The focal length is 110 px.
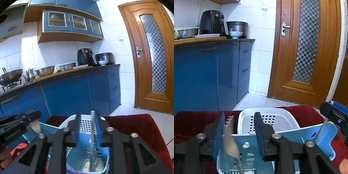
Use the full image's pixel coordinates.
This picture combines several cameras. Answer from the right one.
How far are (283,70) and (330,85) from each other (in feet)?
2.35

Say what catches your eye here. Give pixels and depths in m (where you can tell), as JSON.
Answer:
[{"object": "red cloth", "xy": [196, 120], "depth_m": 0.317}, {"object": "white utensil", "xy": [319, 134], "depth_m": 0.178}, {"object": "plastic fork", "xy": [231, 145]}, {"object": "white perforated basket", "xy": [270, 120], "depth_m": 0.295}]

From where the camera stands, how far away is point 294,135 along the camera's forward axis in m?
0.16

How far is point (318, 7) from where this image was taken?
1.04 meters

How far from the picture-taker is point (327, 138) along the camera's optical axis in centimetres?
17.2

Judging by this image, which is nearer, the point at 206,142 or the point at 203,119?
the point at 206,142

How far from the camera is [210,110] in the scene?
82.5cm

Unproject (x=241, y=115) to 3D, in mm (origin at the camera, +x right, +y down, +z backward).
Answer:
(-44, 67, -256)

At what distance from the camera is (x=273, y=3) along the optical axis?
3.799 feet

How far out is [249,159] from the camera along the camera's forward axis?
6.49 inches

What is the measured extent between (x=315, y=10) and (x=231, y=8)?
114.2 cm

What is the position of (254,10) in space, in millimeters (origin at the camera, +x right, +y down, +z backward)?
(-46, -1006, -1243)

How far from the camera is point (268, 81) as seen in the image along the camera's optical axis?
1.59 m

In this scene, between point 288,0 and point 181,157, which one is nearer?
point 181,157

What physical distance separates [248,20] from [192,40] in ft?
3.56

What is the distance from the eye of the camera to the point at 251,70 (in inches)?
62.46

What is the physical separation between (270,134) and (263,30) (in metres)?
1.46

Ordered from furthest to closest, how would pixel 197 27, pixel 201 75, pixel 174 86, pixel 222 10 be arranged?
pixel 222 10, pixel 197 27, pixel 201 75, pixel 174 86
